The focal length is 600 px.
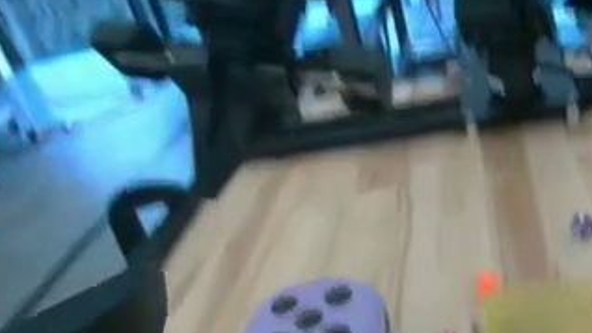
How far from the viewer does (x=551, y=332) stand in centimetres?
34.7

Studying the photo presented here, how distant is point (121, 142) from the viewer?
387.8 centimetres

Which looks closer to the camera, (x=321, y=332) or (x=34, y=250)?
(x=321, y=332)

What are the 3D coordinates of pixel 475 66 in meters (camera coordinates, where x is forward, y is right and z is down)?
(0.690, 0.209, -0.117)

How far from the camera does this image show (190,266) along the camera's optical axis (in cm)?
58.4

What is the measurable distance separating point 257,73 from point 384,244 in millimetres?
241

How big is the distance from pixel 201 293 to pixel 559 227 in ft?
1.02

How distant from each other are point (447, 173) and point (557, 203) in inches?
4.86

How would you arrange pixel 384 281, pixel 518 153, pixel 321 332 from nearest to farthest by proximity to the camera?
1. pixel 321 332
2. pixel 384 281
3. pixel 518 153

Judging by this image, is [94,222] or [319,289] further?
[94,222]

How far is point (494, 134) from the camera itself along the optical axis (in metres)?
0.65

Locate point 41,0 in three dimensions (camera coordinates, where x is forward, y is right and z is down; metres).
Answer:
(5.130, -2.080, -1.361)

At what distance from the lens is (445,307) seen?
43.4cm

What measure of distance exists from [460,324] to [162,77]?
0.27 meters

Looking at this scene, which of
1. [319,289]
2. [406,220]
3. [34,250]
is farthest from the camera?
[34,250]

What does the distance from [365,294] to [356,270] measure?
0.16 metres

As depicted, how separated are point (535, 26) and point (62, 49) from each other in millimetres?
5220

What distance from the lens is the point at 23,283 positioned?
2561 millimetres

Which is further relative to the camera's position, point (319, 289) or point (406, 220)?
point (406, 220)

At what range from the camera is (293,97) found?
1.190 ft

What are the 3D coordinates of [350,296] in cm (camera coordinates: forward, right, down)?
(35.3, 3.3, 7.7)

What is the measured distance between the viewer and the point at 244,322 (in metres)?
0.49

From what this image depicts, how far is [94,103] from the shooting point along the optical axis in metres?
4.79
